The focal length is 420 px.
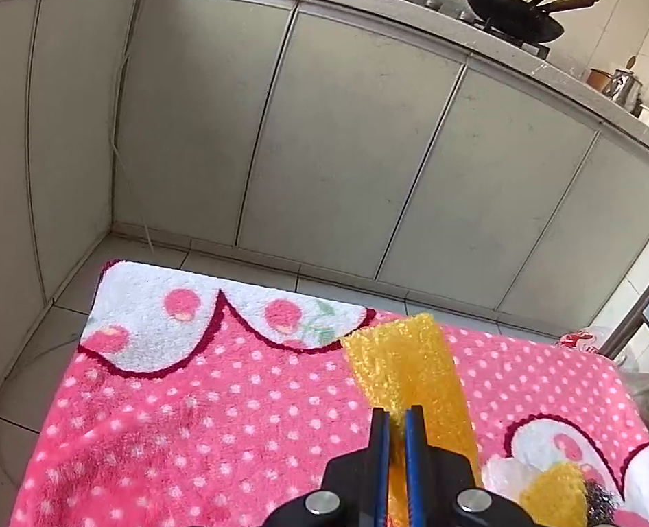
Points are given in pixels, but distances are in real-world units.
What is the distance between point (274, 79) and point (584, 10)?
118.7 cm

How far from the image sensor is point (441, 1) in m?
1.209

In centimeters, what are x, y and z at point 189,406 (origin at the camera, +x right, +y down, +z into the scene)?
(-8.9, 8.8, 25.1)

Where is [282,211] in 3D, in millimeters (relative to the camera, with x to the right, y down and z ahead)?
(-107, -132, 1075)

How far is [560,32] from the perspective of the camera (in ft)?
3.106

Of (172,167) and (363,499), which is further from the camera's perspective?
(172,167)

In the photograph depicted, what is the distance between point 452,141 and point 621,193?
0.525m

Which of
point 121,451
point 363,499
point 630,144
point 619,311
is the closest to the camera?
point 363,499

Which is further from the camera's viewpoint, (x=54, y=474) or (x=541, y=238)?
(x=541, y=238)

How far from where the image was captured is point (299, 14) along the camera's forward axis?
0.806 metres

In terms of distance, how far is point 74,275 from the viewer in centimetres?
95.1

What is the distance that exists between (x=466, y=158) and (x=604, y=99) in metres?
0.397

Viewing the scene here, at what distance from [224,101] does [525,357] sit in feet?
2.762

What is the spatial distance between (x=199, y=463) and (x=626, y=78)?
1.457 meters

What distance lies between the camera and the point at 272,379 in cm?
29.0

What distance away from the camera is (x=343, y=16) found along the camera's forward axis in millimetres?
804

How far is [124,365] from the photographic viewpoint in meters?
0.262

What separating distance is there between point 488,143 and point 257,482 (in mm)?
936

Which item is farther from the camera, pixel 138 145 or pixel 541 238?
pixel 541 238

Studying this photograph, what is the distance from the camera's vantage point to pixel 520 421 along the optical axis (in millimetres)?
310

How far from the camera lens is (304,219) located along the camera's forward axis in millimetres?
1085

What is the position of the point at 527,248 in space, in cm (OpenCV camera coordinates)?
(56.4, -5.3, 109.1)

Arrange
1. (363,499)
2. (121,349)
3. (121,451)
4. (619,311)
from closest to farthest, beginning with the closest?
(363,499), (121,451), (121,349), (619,311)
